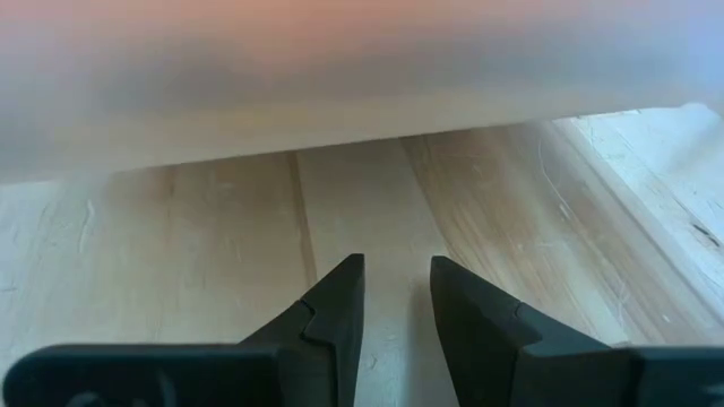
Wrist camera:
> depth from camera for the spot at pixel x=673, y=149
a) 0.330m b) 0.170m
b) 0.170m
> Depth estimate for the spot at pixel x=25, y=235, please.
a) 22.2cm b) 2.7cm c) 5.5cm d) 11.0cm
d) 11.0cm
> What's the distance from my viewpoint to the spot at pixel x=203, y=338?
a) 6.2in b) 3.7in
b) 3.7in
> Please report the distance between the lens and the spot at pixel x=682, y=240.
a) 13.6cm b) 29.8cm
a) 13.6cm
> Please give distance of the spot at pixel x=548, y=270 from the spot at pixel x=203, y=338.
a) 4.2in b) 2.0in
a) 4.2in
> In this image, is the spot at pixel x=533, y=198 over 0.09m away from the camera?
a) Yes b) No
a) Yes
